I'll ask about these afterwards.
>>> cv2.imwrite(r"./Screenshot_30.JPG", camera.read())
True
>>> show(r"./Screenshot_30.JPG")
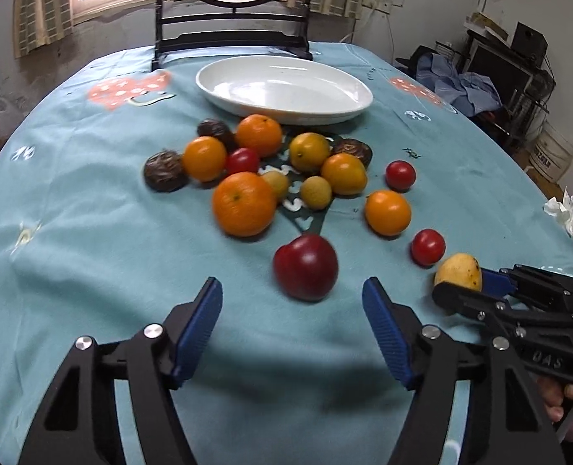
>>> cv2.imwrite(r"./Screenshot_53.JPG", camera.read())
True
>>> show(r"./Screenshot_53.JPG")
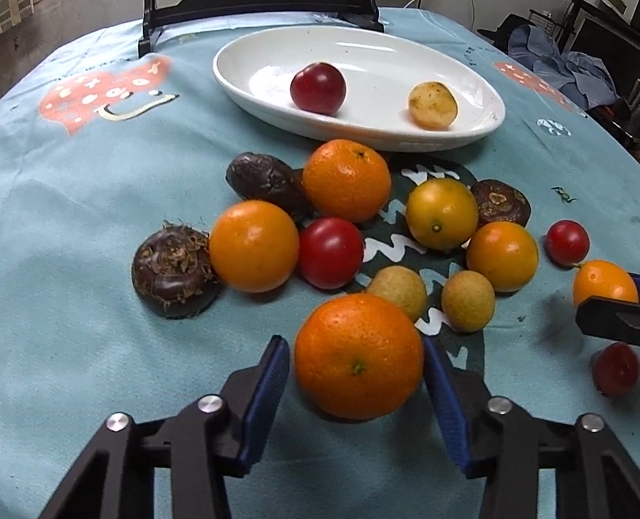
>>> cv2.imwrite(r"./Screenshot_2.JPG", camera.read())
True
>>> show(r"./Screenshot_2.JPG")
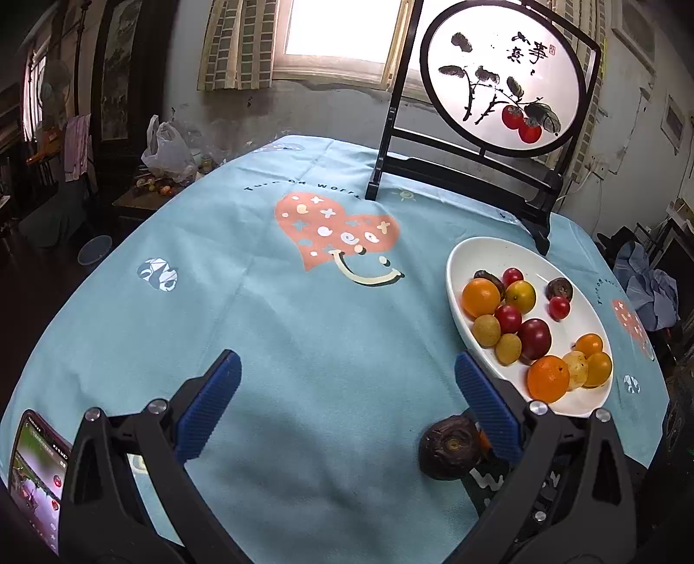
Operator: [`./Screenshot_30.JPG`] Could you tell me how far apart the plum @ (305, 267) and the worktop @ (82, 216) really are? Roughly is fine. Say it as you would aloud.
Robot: one hundred ninety millimetres
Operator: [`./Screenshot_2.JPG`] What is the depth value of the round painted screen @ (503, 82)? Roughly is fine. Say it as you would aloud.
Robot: two hundred ninety-seven millimetres
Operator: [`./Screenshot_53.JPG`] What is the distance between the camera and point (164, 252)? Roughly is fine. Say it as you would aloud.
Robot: one hundred twenty-nine millimetres
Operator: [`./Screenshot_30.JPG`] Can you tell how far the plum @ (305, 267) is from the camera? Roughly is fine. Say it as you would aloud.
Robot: one hundred thirty-nine millimetres
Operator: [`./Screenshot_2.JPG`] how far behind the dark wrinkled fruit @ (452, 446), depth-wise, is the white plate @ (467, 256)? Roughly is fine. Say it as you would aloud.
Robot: one hundred fifty-one millimetres
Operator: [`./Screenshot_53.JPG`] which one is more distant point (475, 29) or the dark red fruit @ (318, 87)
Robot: point (475, 29)
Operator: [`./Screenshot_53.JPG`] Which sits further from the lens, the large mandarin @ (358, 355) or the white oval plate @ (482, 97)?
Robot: the white oval plate
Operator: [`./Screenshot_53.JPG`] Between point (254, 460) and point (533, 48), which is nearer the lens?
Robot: point (254, 460)
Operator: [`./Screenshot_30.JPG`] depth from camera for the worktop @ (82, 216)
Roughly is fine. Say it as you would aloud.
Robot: one hundred seventy millimetres
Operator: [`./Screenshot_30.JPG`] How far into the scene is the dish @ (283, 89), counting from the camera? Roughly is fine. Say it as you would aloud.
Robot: three hundred fifty-five millimetres
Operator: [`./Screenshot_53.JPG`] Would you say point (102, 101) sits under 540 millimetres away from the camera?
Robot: yes
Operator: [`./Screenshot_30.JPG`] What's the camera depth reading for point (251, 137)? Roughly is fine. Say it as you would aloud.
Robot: two hundred twenty-four millimetres
